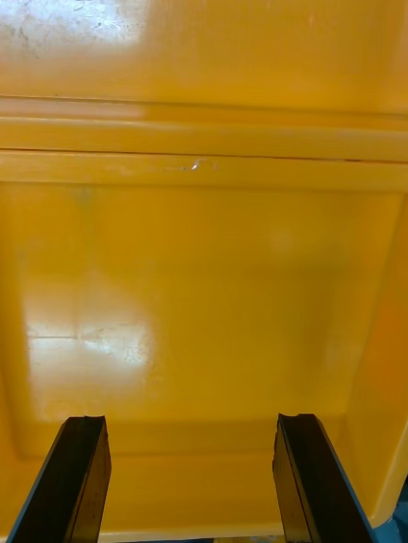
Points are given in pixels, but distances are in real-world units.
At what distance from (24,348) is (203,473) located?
19.2cm

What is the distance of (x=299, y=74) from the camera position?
22.4 centimetres

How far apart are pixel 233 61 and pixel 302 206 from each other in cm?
10.5

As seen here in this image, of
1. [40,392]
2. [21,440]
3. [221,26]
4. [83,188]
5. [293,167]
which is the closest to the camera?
[293,167]

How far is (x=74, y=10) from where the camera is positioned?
0.198 m

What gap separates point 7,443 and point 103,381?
0.105 m

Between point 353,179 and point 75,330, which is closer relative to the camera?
point 353,179

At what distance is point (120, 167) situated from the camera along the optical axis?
17.7 centimetres

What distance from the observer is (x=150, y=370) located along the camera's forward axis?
315mm

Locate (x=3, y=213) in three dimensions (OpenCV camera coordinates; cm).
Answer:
(-13.4, -3.8, 24.5)

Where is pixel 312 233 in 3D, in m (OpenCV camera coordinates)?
(0.077, -0.028, 0.272)

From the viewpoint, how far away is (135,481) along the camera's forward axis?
0.339 metres

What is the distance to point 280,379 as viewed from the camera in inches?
13.06

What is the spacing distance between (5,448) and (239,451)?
20.7cm

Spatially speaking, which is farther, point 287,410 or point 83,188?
point 287,410

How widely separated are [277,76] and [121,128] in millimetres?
112

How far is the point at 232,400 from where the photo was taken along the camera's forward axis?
0.338 metres

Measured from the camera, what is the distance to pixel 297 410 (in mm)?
352

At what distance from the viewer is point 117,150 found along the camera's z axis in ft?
0.570

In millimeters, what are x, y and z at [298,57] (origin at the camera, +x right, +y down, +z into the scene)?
(57, -129, 219)

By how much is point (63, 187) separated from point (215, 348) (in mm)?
168

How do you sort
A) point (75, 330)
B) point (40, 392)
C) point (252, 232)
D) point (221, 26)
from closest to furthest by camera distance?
1. point (221, 26)
2. point (252, 232)
3. point (75, 330)
4. point (40, 392)
